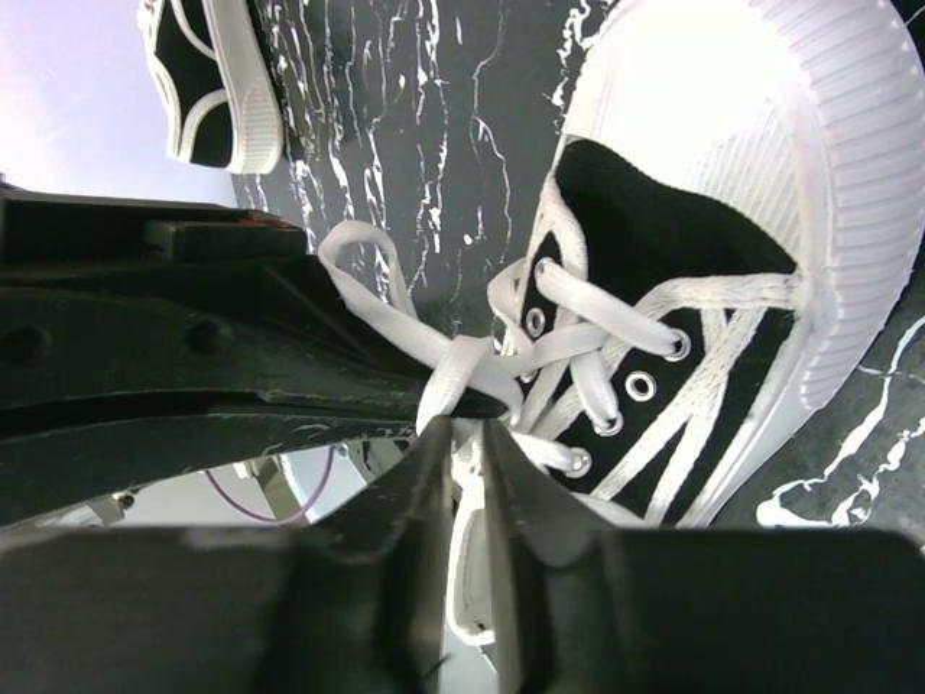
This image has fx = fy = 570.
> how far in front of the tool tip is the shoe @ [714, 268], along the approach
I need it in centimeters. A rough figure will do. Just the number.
2
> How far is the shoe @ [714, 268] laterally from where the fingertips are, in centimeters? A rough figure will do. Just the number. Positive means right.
6
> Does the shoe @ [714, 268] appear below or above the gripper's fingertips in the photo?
above
